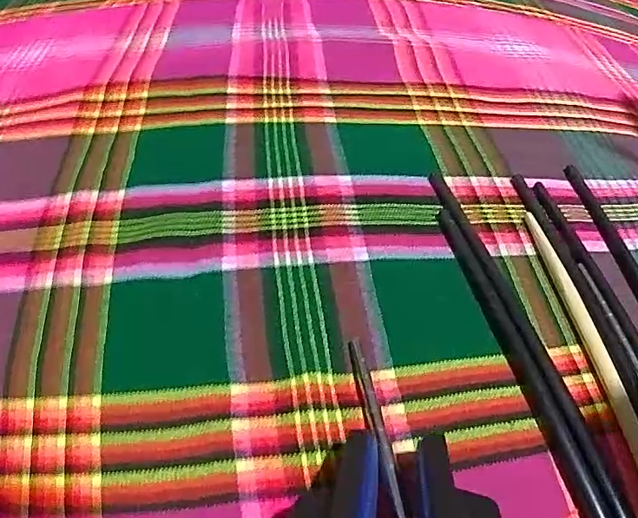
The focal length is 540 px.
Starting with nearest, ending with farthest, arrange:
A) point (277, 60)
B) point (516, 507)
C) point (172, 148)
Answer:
1. point (516, 507)
2. point (172, 148)
3. point (277, 60)

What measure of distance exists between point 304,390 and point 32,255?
99 millimetres

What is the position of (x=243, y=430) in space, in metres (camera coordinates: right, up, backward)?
(-0.019, -0.042, -0.126)

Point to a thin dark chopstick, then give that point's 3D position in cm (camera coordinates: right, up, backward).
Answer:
(369, 391), at (1.3, -3.5, -13.6)

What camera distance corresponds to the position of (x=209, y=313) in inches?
5.81

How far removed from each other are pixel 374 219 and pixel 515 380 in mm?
70

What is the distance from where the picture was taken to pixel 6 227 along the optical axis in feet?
0.533

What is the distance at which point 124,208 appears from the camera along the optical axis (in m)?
0.172

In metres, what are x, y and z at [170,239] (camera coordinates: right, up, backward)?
(-0.047, 0.007, -0.164)

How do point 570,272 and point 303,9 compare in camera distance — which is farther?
point 303,9

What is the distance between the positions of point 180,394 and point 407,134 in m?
0.137

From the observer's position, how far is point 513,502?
11.6 cm

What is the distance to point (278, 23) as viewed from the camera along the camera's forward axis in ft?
0.888

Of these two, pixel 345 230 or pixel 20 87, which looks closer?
pixel 345 230

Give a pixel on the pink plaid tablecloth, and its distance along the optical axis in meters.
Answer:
(61,226), 0.164 meters

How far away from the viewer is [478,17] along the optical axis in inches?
12.08

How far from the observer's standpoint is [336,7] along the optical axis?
0.960 ft

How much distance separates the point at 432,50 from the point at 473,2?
0.102 m

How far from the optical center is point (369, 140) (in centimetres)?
20.6
